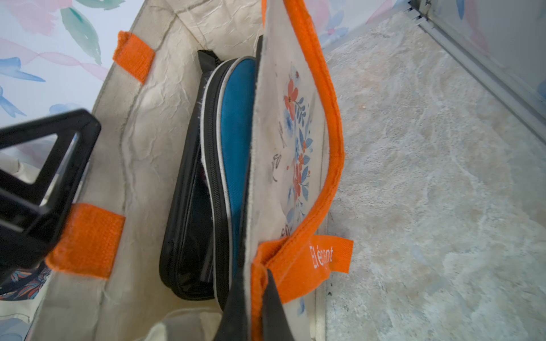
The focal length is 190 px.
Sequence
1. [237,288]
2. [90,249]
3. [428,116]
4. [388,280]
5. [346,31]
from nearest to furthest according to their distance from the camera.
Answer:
[237,288] < [90,249] < [388,280] < [428,116] < [346,31]

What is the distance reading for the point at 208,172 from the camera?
0.518 ft

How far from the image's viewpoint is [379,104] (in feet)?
1.08

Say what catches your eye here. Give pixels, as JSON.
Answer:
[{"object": "orange handle", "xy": [298, 259]}]

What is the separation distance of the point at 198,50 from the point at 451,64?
382 mm

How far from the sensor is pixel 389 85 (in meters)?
0.34

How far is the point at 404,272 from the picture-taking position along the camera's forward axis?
23.8cm

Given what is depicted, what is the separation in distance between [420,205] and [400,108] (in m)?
0.15

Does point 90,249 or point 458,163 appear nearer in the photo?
point 90,249

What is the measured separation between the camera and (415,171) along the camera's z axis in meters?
0.27

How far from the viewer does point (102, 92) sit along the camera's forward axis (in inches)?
6.26

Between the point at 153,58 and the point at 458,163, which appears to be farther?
the point at 458,163

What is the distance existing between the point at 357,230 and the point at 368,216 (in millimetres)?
26

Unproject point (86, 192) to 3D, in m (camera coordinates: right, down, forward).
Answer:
(-0.119, 0.014, 0.130)

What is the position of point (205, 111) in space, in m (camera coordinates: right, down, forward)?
(-0.046, -0.045, 0.157)

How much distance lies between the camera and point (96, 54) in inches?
13.37

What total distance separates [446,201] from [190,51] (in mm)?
359

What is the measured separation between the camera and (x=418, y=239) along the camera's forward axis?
0.24 metres
